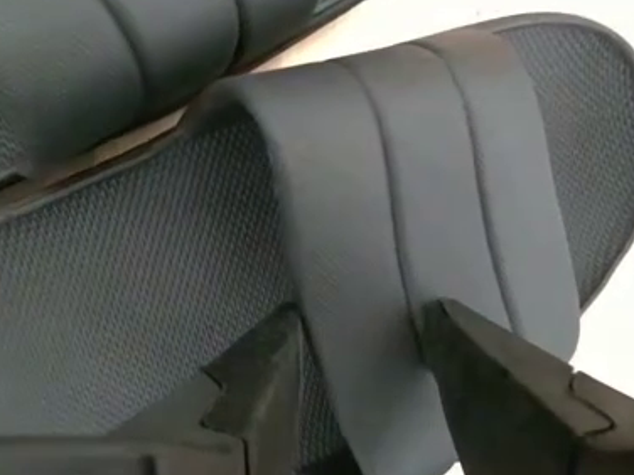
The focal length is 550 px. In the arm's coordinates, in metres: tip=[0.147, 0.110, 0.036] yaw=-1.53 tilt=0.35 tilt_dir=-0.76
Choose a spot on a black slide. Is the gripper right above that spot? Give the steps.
Black slide: pixel (376, 182)
Going straight down, the gripper lands at: (366, 321)
Gap right in the picture ~ 0.002 m
Gap up in the picture ~ 0.028 m
Picture right, in the arm's axes = (cos(yaw), sin(yaw)) = (cos(-1.53), sin(-1.53)) = (0.041, -0.999)
Picture up, in the arm's axes = (-sin(yaw), cos(yaw)) = (0.999, 0.041)
Move = gap right * picture right + gap up * picture up = 0.002 * (0.041, -0.999) + 0.028 * (0.999, 0.041) = (0.028, -0.001) m
Goal = tip + move = (0.147, 0.110) + (0.028, -0.001) = (0.175, 0.109) m
Distance to move = sqrt(0.028**2 + (-0.001)**2) = 0.028 m
Lined up (within 0.02 m)? 0.028 >= 0.02, so no
